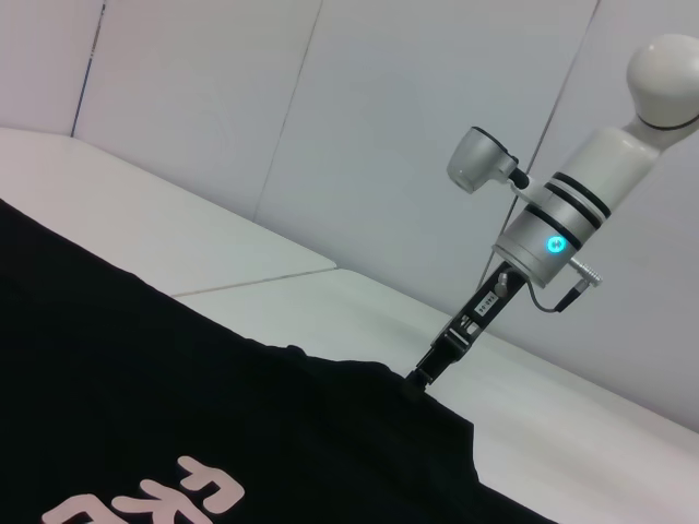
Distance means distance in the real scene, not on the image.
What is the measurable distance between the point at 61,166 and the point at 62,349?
0.523 metres

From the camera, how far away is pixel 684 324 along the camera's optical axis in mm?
777

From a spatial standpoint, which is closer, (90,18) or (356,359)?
(356,359)

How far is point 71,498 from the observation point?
13.01 inches

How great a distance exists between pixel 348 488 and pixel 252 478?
0.204ft

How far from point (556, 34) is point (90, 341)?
626mm

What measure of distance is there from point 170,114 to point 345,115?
28.4cm

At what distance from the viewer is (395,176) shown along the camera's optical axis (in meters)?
0.889

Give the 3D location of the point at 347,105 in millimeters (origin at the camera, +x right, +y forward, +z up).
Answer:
(8, 902, 217)

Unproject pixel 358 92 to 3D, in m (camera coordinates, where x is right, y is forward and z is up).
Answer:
(0.022, 0.894, 0.233)

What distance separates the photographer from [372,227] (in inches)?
35.84

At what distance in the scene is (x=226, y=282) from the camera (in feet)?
2.306

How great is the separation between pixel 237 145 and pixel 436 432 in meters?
0.590

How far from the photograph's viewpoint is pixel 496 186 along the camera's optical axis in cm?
84.0

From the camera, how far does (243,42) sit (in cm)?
95.0

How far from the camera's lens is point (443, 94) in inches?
33.52

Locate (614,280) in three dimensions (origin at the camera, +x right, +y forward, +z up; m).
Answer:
(0.324, 0.799, -0.017)

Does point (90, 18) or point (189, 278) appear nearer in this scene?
point (189, 278)

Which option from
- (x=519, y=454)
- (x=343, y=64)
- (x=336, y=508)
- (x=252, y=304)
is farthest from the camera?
(x=343, y=64)

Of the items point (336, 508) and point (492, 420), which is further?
point (492, 420)

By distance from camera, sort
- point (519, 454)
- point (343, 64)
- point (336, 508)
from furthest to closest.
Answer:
point (343, 64), point (519, 454), point (336, 508)

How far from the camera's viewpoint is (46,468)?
0.344 m

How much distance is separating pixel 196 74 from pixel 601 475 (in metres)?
0.757
